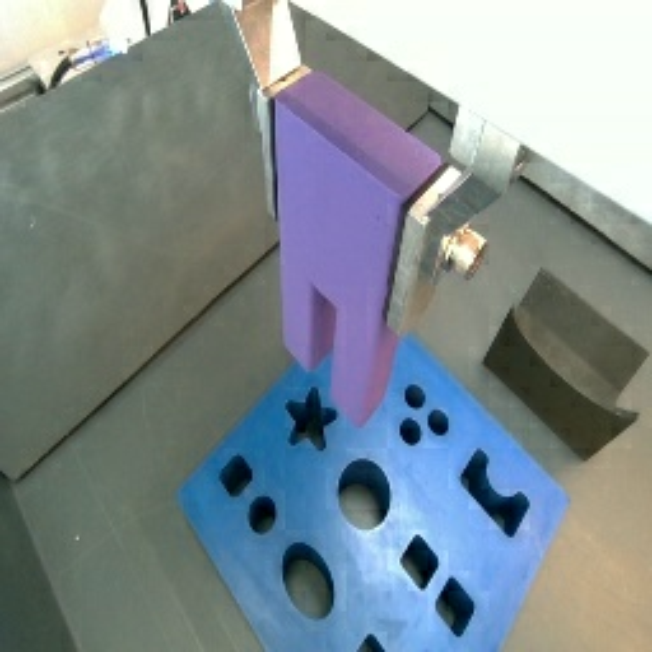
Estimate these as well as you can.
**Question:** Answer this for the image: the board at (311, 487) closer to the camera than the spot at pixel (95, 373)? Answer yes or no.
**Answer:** Yes.

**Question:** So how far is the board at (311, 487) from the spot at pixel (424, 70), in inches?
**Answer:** 11.2 in.

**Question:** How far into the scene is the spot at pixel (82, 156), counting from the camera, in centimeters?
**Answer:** 38.2 cm.

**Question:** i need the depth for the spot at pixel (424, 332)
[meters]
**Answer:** 0.451 m.

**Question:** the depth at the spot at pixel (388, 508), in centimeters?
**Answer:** 33.0 cm.

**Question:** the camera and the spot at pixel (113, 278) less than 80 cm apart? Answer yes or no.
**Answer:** Yes.

